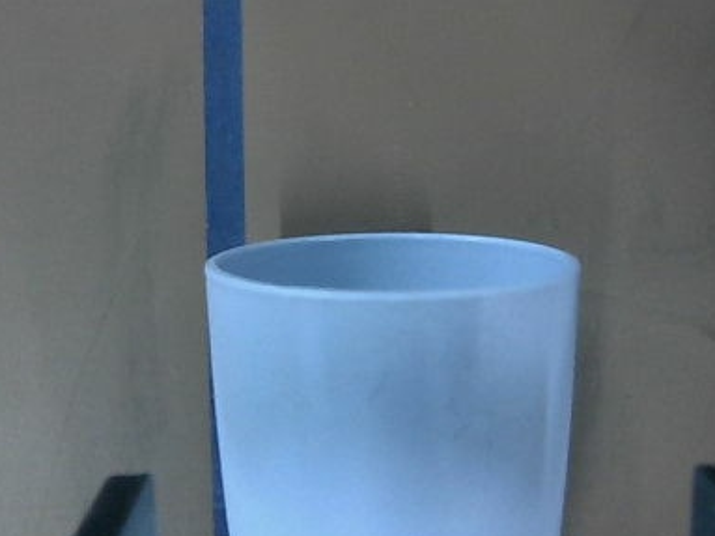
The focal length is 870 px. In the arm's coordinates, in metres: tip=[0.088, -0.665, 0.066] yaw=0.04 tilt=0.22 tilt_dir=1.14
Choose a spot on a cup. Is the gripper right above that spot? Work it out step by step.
Cup: at (392, 368)
Spot straight below the gripper: (417, 489)
Gap right in the picture: about -0.006 m
Gap up in the picture: about 0.023 m
Picture right, in the arm's axes = (cos(yaw), sin(yaw)) = (cos(0.04), sin(0.04)) = (0.999, 0.040)
Picture up, in the arm's axes = (-sin(yaw), cos(yaw)) = (-0.040, 0.999)
Move = gap right * picture right + gap up * picture up = -0.006 * (0.999, 0.040) + 0.023 * (-0.040, 0.999) = (-0.007, 0.023) m
Target = tip + move = (0.088, -0.665) + (-0.007, 0.023) = (0.081, -0.642) m
Distance to move = sqrt((-0.007)^2 + 0.023^2) = 0.024 m
Lined up (within 0.02 m)? 0.024 >= 0.02, so no
